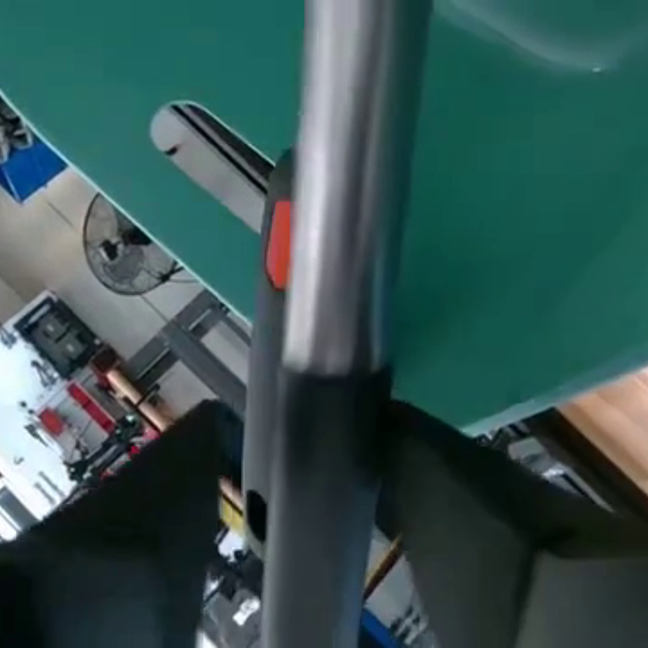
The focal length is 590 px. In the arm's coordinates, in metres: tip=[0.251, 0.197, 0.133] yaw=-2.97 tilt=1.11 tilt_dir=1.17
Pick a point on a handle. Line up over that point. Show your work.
Handle: pixel (312, 449)
Where the gripper would land: (305, 431)
Offset right in the picture ≈ 0.004 m
Offset up in the picture ≈ 0.011 m (measured in the arm's xy plane; from this camera angle, the point appears below the landing spot)
Picture right, in the arm's axes = (cos(yaw), sin(yaw)) = (cos(-2.97), sin(-2.97)) = (-0.985, -0.171)
Picture up, in the arm's axes = (-sin(yaw), cos(yaw)) = (0.171, -0.985)
Move = offset right * picture right + offset up * picture up = 0.004 * (-0.985, -0.171) + 0.011 * (0.171, -0.985) = (-0.002, -0.012) m
Target = tip + move = (0.251, 0.197) + (-0.002, -0.012) = (0.249, 0.185) m
Distance to move = sqrt((-0.002)^2 + (-0.012)^2) = 0.012 m
Already lined up (within 0.02 m)? 0.012 < 0.02, so yes
